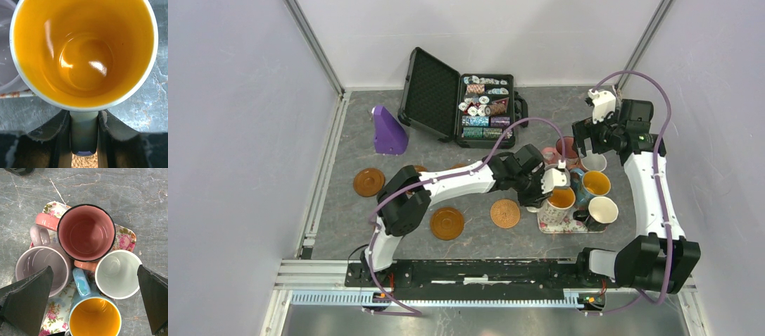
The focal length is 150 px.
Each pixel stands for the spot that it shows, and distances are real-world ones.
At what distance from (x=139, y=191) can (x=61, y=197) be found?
0.581 feet

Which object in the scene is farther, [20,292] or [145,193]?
[145,193]

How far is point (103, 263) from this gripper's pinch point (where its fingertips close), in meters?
0.190

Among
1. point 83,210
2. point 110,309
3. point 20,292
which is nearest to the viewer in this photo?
point 20,292

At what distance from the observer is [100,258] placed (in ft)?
0.788

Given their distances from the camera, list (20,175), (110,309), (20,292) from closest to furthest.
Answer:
(20,292) → (110,309) → (20,175)

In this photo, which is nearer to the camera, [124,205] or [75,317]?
[75,317]

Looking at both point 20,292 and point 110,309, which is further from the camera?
point 110,309

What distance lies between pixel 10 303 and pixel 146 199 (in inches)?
13.77

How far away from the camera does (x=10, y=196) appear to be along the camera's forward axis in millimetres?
346

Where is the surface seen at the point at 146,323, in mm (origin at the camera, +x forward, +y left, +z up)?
(355, -153, -175)

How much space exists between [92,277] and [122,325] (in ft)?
0.522

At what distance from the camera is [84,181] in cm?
34.0

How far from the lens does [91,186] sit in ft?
1.118

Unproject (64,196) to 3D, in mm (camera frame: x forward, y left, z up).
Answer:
(343, 43, 124)

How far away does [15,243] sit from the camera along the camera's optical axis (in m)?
0.352

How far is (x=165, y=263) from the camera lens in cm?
34.6

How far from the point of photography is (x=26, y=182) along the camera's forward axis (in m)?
0.344

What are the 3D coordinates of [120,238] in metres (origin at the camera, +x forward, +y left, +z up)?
(0.341, -0.084, 0.032)

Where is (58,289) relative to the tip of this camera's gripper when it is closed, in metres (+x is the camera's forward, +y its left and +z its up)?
(0.113, 0.054, -0.048)

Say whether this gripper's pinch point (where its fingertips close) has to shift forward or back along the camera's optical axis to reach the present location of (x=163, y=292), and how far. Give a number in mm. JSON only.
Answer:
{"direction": "back", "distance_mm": 60}

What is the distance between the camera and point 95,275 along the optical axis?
0.789 ft

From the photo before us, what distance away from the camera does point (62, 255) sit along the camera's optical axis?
26.0 centimetres

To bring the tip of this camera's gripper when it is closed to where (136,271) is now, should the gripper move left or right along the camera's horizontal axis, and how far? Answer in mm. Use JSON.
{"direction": "right", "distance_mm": 82}

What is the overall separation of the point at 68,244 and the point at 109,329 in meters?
0.169

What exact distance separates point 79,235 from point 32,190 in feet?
0.471

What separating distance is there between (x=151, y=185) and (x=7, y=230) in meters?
0.342
